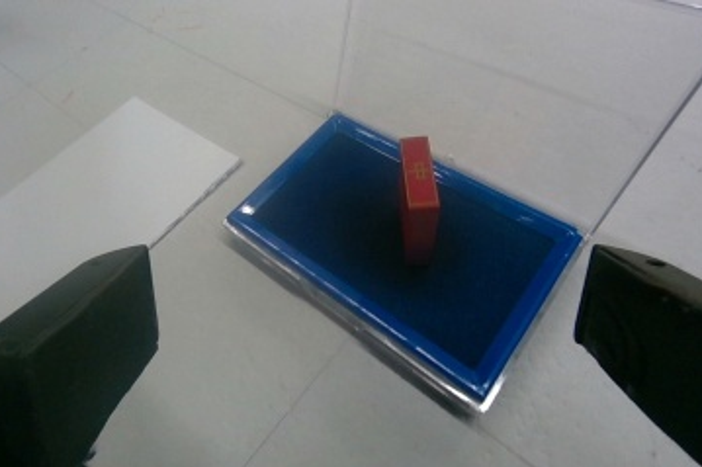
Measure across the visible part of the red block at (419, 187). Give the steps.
Physical size ~ 5.0 cm
Endpoints: (418, 137), (421, 264)
Apparent size = sqrt((421 - 418)**2 + (264 - 137)**2) = 127 px
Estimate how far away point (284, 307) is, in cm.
19.0
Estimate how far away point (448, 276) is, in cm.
17.1
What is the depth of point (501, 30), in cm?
27.2
